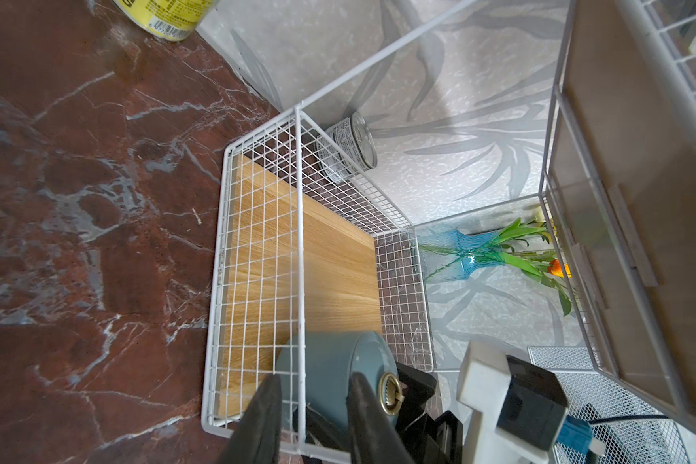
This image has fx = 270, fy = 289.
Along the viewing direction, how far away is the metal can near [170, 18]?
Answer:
~18.8 cm
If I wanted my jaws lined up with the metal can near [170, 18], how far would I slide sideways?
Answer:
left 10.2 cm
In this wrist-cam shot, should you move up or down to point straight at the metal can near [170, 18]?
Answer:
up
